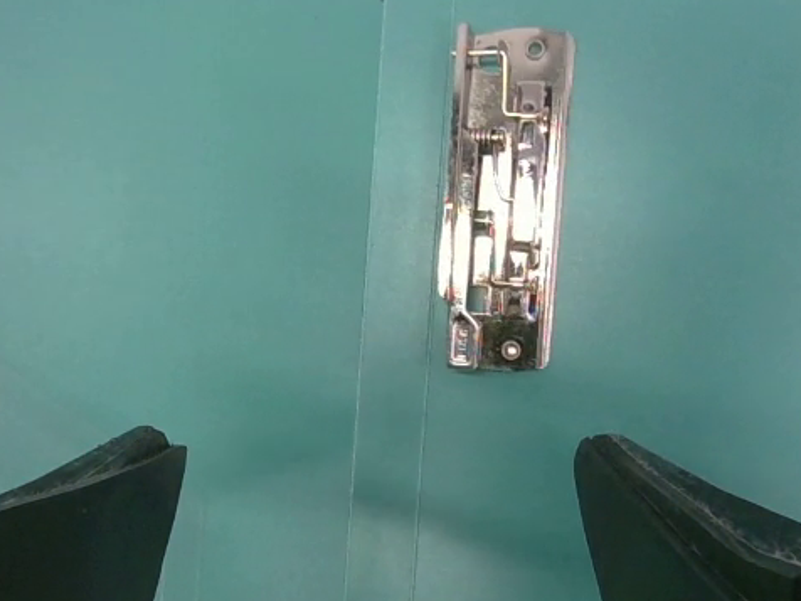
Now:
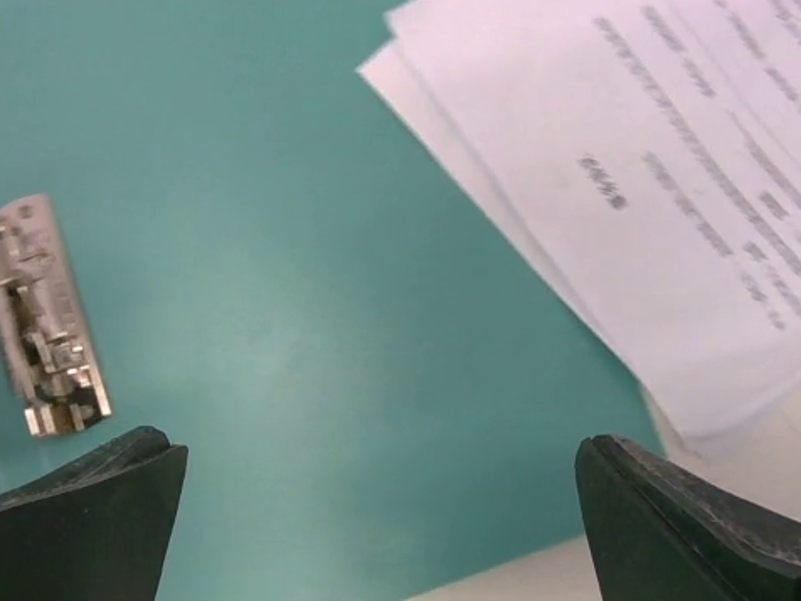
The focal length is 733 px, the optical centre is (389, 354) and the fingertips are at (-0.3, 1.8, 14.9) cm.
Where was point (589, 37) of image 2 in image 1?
out of view
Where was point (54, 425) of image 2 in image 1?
[477, 355]
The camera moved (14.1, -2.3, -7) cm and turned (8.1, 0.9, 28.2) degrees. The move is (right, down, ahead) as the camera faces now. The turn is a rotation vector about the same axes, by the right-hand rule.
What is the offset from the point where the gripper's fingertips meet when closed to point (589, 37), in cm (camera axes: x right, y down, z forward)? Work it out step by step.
Match in image 1: out of view, so can't triangulate
Estimated depth ~ 29.2 cm
Right of the camera = (x - centre x) * depth / focal length = (589 - 389) * 29.2 / 733 = 8.0 cm
Down from the camera = (y - centre y) * depth / focal length = (37 - 354) * 29.2 / 733 = -12.6 cm
From the fingertips = (right, down, depth) - fingertips = (8.0, -12.6, 29.2) - (-0.3, 1.8, 14.9) = (8.3, -14.4, 14.3) cm
Would closing now pinch that exact spot? no
